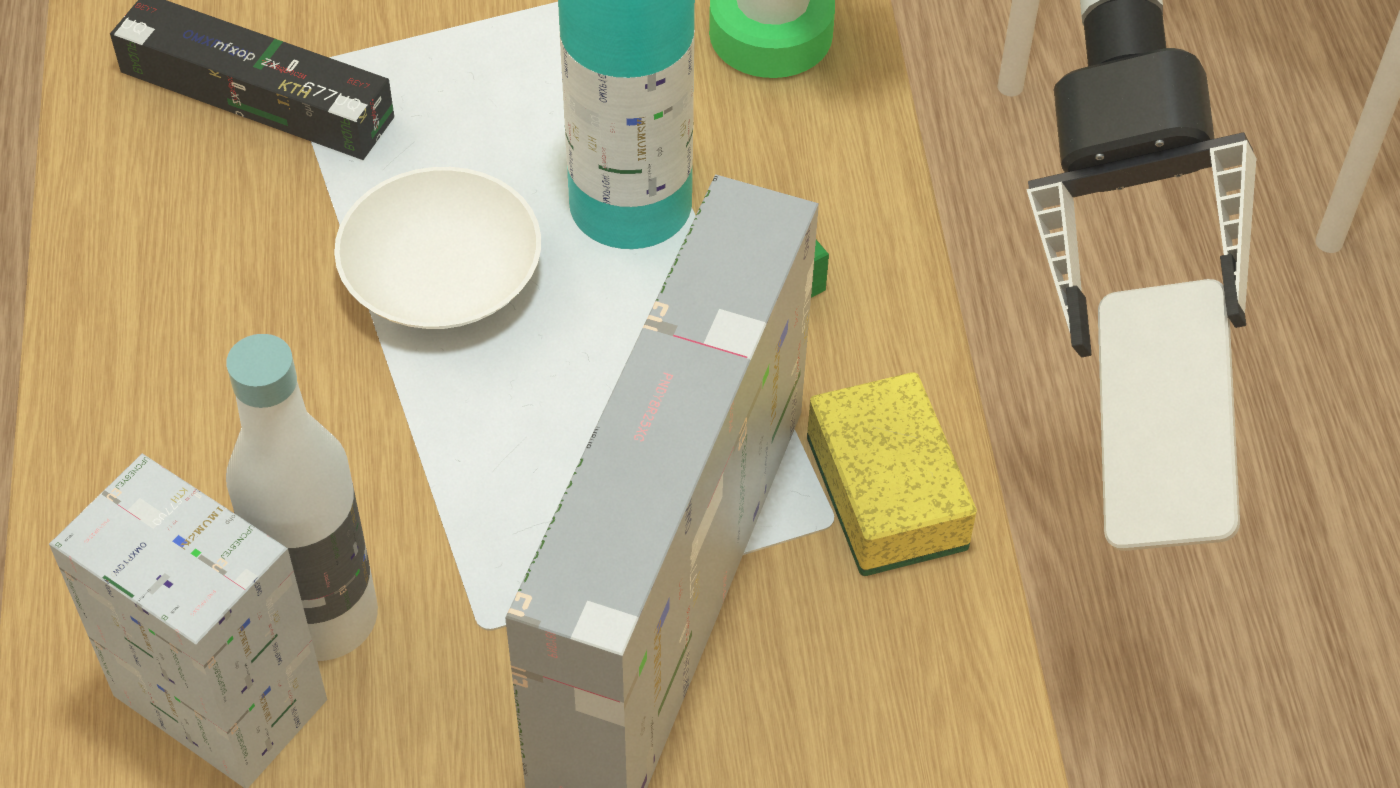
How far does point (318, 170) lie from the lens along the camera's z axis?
140.4 cm

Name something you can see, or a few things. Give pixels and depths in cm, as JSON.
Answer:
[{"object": "box", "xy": [254, 76], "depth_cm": 139.7}]

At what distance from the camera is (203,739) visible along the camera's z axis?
3.743 ft

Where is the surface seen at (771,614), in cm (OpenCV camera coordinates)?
(3.9, 12.0, 122.3)

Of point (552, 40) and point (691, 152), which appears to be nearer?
point (691, 152)

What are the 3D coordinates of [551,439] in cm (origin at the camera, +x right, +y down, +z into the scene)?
(-8.5, 2.6, 128.5)

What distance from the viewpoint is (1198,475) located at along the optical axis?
1190 millimetres

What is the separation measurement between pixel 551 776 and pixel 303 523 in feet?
0.58

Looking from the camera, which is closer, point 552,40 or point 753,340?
point 753,340

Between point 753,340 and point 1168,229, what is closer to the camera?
point 753,340

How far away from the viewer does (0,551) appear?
6.867ft

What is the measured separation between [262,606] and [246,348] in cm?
12.7

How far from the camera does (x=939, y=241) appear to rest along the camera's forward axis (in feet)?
4.51

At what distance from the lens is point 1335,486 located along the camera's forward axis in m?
2.15

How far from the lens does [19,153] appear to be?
2378 mm

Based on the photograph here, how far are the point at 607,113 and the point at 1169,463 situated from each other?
1.205 ft

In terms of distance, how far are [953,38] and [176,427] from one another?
1397 mm

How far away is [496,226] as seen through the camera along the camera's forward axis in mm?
1363
